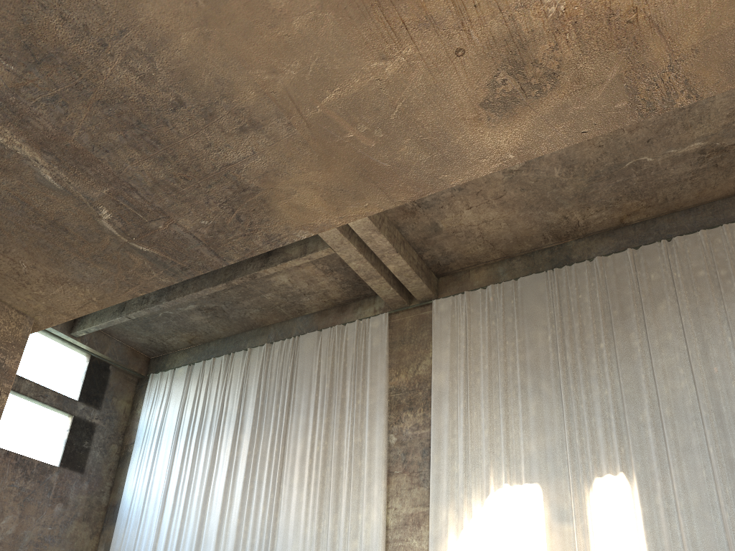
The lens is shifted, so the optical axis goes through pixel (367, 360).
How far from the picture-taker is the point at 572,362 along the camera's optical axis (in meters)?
11.3

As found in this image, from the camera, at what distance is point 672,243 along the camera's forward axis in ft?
37.2

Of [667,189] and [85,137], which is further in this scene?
[667,189]

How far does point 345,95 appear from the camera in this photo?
3.18 m

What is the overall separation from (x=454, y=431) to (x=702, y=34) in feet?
31.8

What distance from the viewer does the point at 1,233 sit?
14.3ft

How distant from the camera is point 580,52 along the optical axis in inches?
114

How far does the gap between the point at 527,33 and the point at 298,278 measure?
38.6 feet

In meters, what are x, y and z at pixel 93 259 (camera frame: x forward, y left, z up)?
(4.56, 1.98, 0.73)

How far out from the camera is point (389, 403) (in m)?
13.3

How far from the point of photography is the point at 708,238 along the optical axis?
36.3 ft

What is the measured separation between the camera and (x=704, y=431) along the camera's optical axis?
980 centimetres

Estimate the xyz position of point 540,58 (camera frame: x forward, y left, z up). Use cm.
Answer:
(294, -80, 141)

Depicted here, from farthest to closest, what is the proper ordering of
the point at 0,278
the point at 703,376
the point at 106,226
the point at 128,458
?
the point at 128,458, the point at 703,376, the point at 0,278, the point at 106,226

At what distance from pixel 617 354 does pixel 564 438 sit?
173cm

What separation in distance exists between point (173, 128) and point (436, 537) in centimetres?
931

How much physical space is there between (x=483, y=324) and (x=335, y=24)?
33.4 feet

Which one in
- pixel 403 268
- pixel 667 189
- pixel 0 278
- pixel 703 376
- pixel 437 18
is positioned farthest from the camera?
pixel 403 268

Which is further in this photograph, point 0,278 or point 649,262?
point 649,262

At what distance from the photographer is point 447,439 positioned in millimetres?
11999

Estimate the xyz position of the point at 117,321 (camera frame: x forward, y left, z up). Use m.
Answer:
(15.46, 6.13, 0.96)

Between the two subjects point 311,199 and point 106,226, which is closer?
point 311,199

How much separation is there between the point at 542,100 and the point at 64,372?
4242 cm
